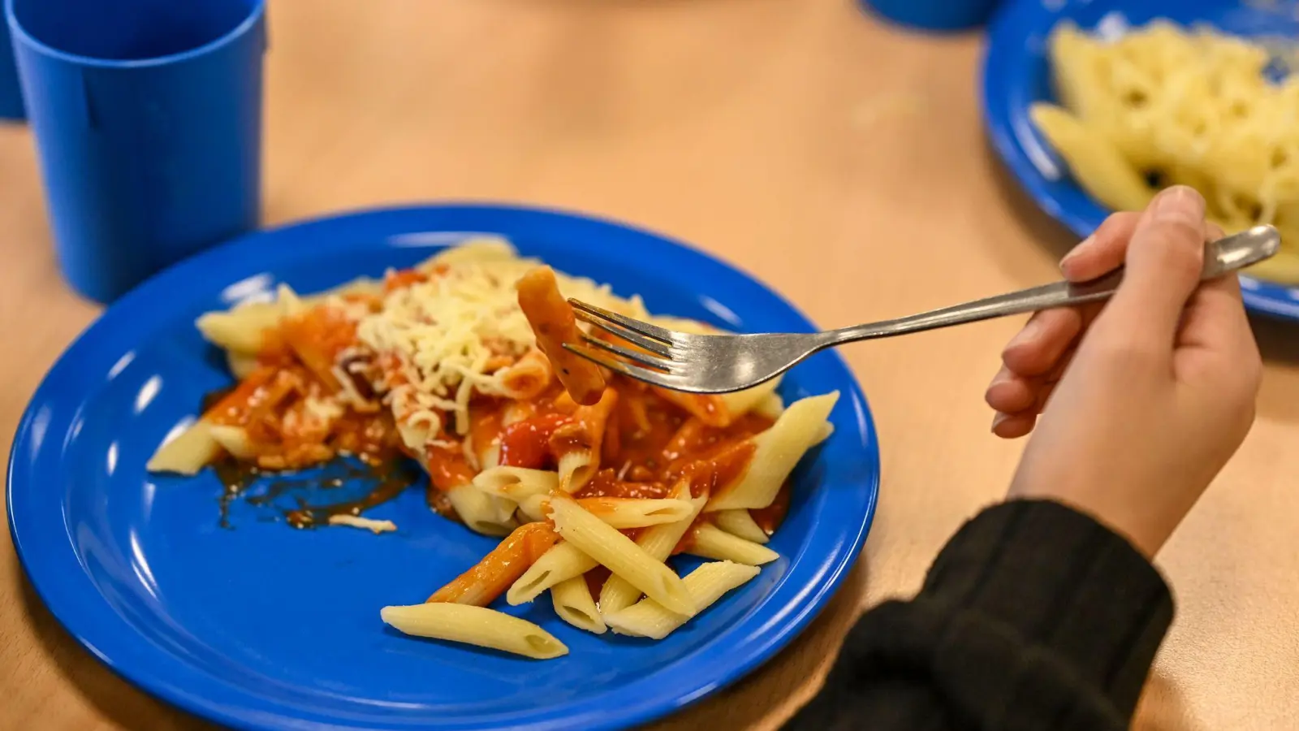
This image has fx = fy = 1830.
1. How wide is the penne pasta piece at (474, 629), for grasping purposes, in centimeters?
About 0.9 cm.
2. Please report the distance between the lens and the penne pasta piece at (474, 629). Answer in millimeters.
Roughly 445 mm from the viewpoint.
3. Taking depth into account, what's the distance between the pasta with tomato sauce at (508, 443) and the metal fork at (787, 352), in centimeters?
7.8 cm
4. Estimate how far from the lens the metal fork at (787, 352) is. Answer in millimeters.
477 mm.
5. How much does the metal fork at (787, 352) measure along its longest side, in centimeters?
Best guess, 18.5 cm.
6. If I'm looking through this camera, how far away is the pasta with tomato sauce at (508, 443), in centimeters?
Depth: 48.3 cm.
